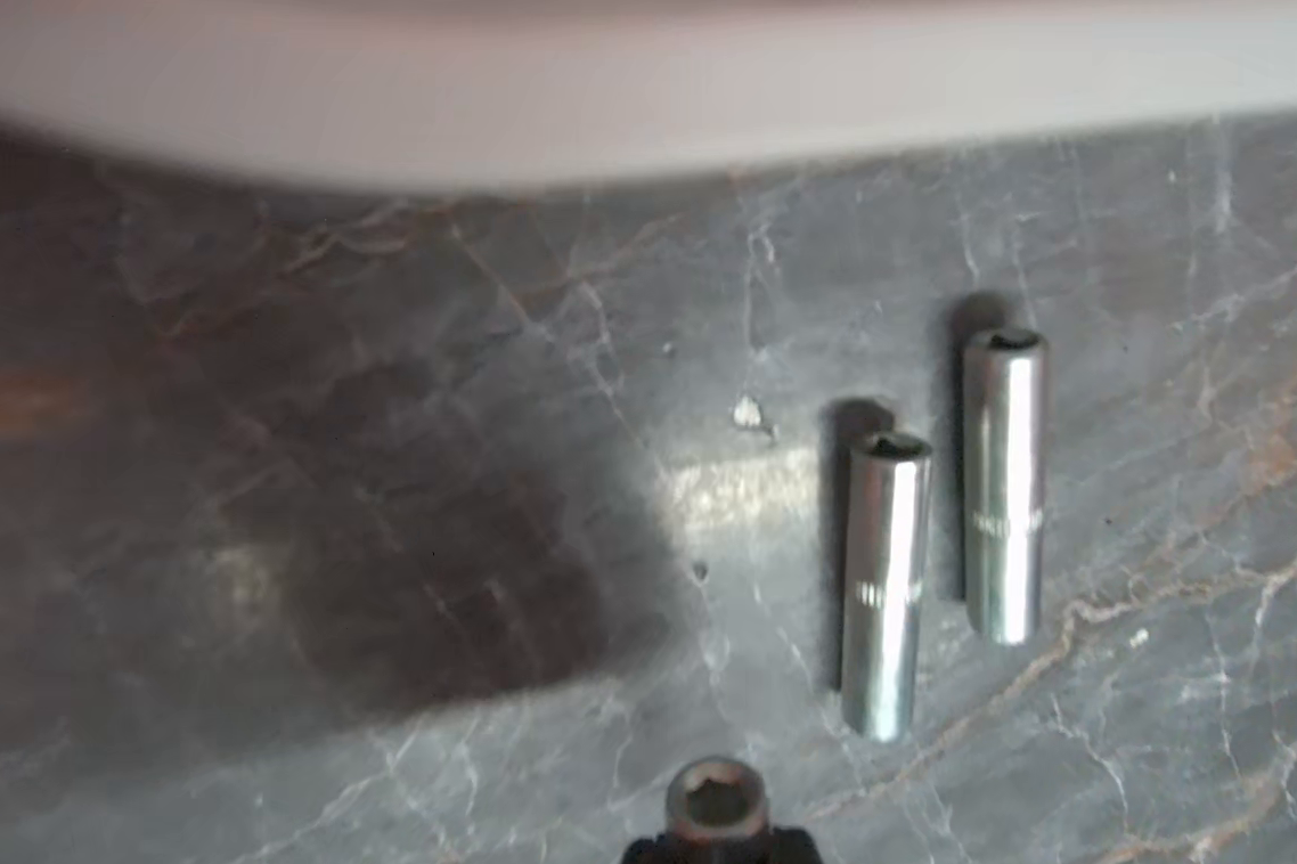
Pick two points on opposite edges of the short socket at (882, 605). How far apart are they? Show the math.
Actual span ≈ 4.8 cm
Opposite edges: (876, 738), (891, 431)
Span in the image = sqrt((891 - 876)^2 + (738 - 431)^2) = 307 px
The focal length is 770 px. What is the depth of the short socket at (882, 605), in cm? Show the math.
Depth = focal length * actual span / span in the image = 770 * 4.8 / 307 = 12.0 cm
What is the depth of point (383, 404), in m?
0.097
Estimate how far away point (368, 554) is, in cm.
10.3
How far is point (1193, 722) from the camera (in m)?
0.163
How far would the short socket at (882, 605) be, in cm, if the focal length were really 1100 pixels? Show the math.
Depth = focal length * actual span / span in the image = 1100 * 4.8 / 307 = 17.2 cm
